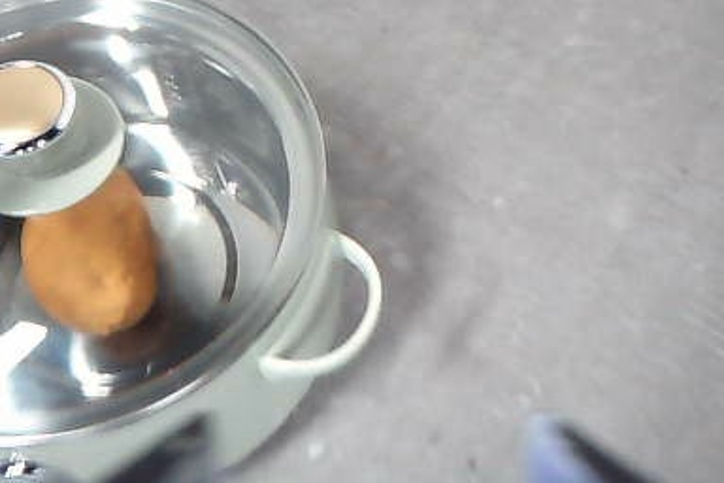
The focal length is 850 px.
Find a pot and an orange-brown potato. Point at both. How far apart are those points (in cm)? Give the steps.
Pot: pixel (327, 317), depth ~ 39.5 cm
Orange-brown potato: pixel (93, 259), depth ~ 40.4 cm
Difference across the image ~ 11.5 cm
Depth difference = 40.4 - 39.5 = 0.9 cm
Distance = sqrt(difference across the image**2 + depth difference**2) = sqrt(11.5**2 + 0.9**2) = 11.5 cm
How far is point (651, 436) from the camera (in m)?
0.473
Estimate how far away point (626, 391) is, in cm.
48.5
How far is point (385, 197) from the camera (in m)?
0.540
